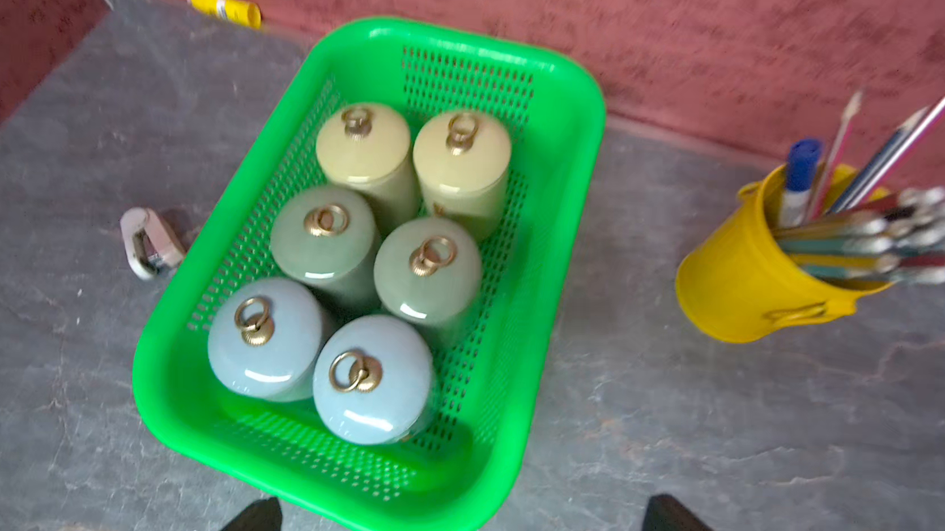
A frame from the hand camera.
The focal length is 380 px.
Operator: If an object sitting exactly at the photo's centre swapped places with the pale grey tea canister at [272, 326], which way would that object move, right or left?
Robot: Left.
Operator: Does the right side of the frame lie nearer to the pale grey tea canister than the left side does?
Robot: No.
